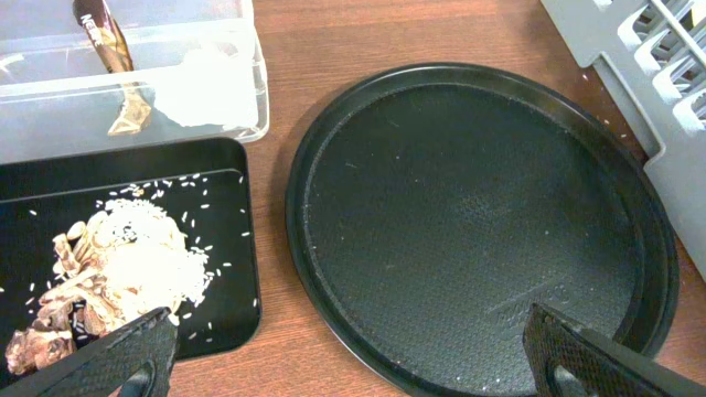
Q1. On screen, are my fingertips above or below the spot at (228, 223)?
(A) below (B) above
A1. (A) below

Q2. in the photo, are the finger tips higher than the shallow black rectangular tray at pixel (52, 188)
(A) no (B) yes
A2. (A) no

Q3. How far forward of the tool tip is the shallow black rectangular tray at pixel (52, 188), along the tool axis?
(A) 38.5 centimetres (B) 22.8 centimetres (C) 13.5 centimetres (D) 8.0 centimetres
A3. (B) 22.8 centimetres

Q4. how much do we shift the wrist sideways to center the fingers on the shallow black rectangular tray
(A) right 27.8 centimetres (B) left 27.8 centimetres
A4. (B) left 27.8 centimetres

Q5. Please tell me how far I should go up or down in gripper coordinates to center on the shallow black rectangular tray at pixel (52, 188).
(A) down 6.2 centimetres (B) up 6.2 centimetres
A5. (A) down 6.2 centimetres

